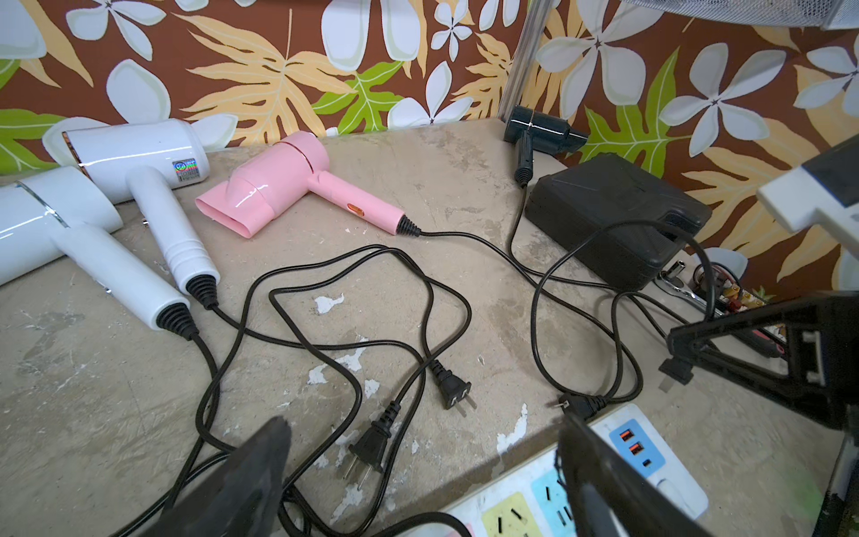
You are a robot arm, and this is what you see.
In a camera frame with z pointing forward, is the z-offset from the illegible sticker @ 186,168 to the black plug @ 368,450 negative or positive? Negative.
Reading the photo left to right like a line of English text, do you come to the illegible sticker @ 186,168 before or after the photo's centre? Before.
Looking from the camera, where would a wedge on the illegible sticker @ 186,168 stop it from drifting sideways into the black plug @ 368,450, left or right? Right.
In the camera's view, should the gripper head left or right to get from the white power strip @ 520,506 to the black plug @ 368,450? Left.
In a depth visualization where nearer surfaces are drawn brighter, which would appear darker, the black plug @ 368,450 or the illegible sticker @ 186,168? The illegible sticker.
When listing objects in order starting from the image's left edge, does the white power strip @ 520,506 come before or after the gripper? After.
